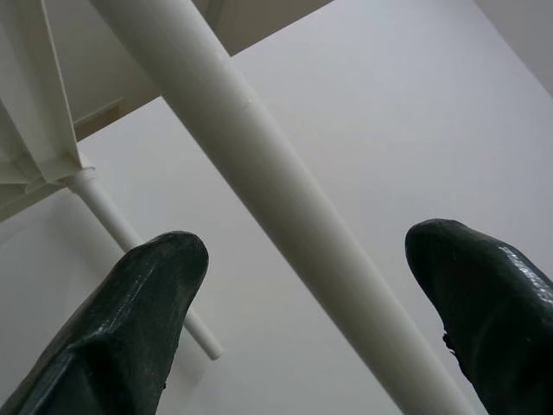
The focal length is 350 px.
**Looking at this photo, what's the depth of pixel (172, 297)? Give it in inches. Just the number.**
3.1

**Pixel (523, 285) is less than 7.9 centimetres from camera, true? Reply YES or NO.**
YES

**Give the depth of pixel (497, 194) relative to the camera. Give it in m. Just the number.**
0.810

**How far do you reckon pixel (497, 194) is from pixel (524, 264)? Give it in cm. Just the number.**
87.9

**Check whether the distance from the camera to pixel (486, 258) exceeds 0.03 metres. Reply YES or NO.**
YES

